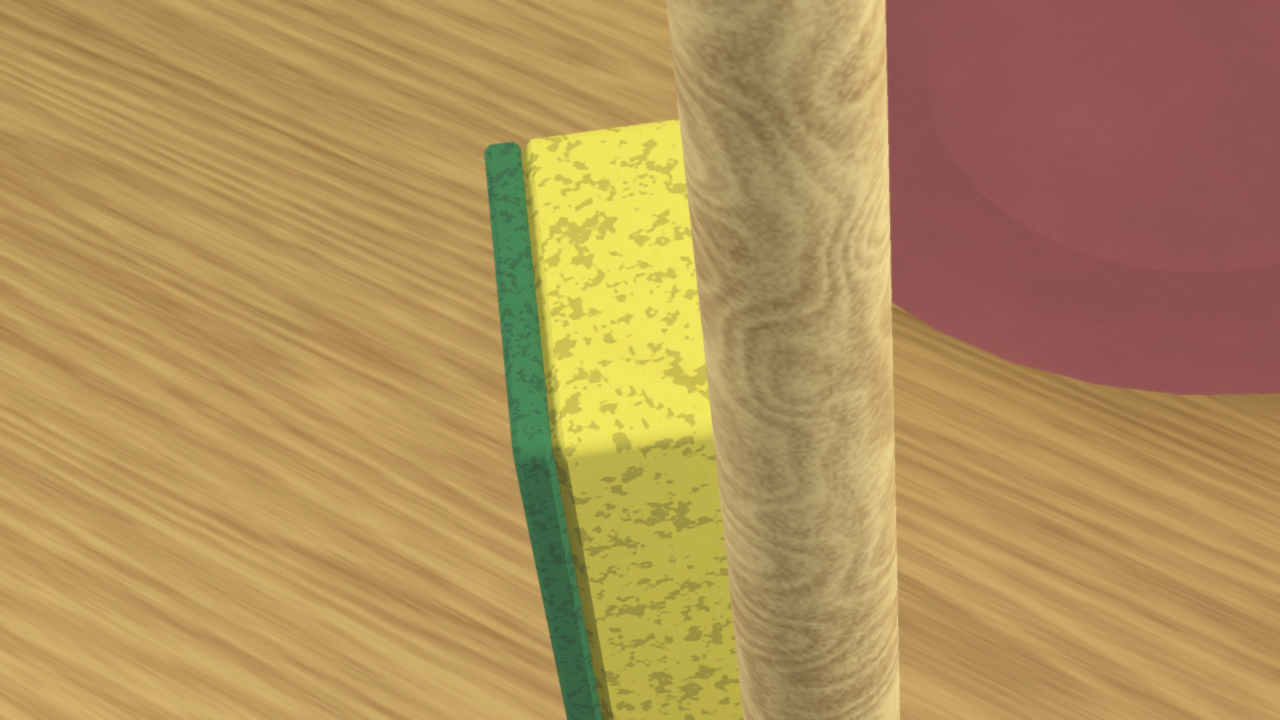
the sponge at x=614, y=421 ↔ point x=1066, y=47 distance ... 39.7 cm
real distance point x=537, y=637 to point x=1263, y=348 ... 19.7 cm
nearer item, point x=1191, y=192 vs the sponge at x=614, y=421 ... the sponge at x=614, y=421
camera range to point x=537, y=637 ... 67.9 cm
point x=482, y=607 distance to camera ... 68.6 cm
